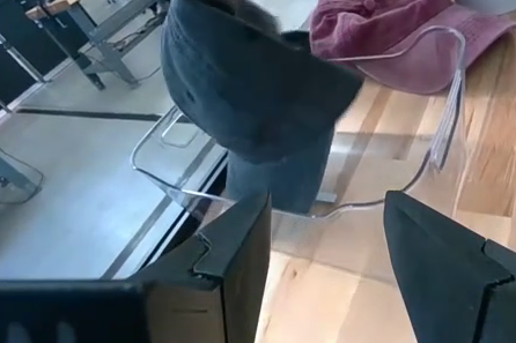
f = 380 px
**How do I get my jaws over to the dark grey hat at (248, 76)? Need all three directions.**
44 millimeters to the left, 15 millimeters up, 134 millimeters forward

